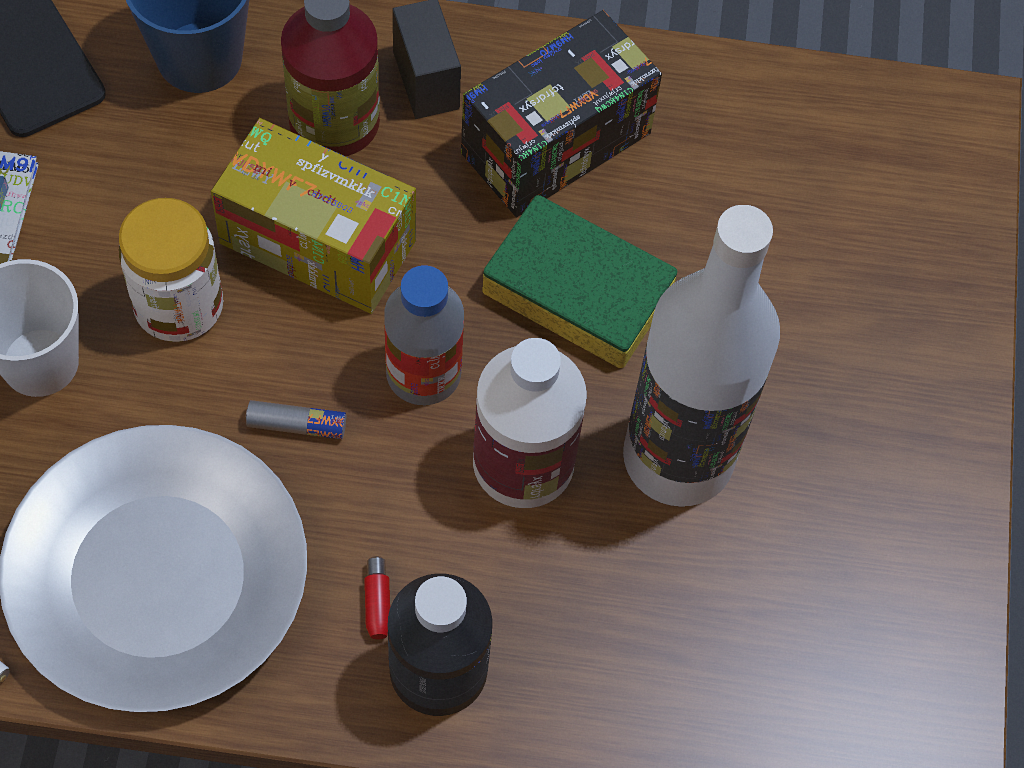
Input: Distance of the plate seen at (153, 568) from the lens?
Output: 1.29m
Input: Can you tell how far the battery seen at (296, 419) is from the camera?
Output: 1.33m
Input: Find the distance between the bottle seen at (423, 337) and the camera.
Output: 1.28m
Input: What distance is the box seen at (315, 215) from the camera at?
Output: 1.34m
